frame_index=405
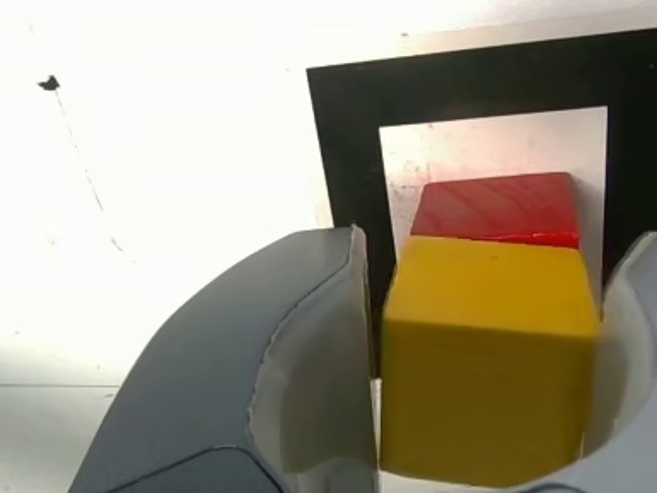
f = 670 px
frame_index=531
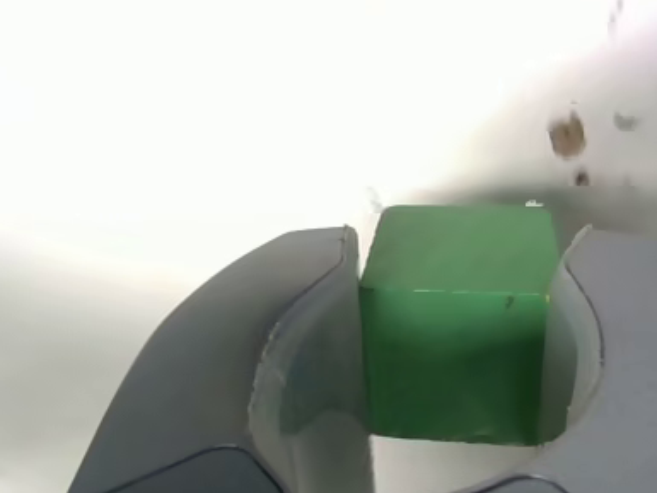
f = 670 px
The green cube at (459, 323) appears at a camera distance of 11.9 centimetres.
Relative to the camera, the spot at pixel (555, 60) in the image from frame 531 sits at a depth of 20.0 centimetres.
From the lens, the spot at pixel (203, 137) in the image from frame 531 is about 23.0 centimetres away.
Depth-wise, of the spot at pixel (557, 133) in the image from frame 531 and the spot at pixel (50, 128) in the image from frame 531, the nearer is the spot at pixel (557, 133) in the image from frame 531.
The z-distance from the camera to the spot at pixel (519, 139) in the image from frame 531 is 21.0 centimetres.
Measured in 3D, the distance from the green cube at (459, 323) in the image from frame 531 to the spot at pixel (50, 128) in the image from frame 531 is 18.0 centimetres.
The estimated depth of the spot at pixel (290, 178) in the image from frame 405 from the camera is 20.5 centimetres.
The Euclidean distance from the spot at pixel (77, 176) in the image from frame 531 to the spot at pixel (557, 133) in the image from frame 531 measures 16.6 centimetres.
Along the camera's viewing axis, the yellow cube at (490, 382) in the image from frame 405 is 11.8 centimetres out.
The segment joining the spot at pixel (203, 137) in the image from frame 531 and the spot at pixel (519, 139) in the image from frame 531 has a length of 10.4 centimetres.
